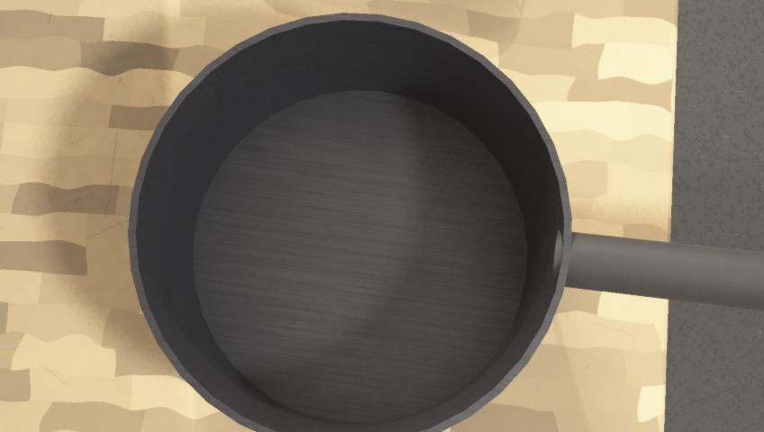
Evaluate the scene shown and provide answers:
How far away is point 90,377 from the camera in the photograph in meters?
0.460

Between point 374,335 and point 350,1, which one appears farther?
point 350,1

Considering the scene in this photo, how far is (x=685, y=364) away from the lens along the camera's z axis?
3.472 ft

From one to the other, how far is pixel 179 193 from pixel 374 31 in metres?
0.112

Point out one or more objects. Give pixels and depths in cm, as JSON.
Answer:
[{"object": "pot", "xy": [371, 231], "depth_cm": 46.4}]

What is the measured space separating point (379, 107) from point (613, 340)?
15.7 centimetres

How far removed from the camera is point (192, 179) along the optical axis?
43.9 centimetres

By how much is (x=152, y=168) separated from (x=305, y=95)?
0.351 ft

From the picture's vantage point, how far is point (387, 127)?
47.1 cm

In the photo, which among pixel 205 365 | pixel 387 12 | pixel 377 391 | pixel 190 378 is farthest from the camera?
pixel 387 12

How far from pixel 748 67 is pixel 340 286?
806 mm

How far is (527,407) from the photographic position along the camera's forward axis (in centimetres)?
45.4

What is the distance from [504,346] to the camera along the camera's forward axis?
436 millimetres

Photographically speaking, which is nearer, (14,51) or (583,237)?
(583,237)

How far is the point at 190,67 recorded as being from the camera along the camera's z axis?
48.2 cm

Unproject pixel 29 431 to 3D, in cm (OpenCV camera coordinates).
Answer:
(-16.5, 10.1, 45.7)

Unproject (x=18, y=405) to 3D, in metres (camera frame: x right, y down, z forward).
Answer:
(-0.171, 0.089, 0.459)

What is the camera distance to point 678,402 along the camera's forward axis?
105.2 cm
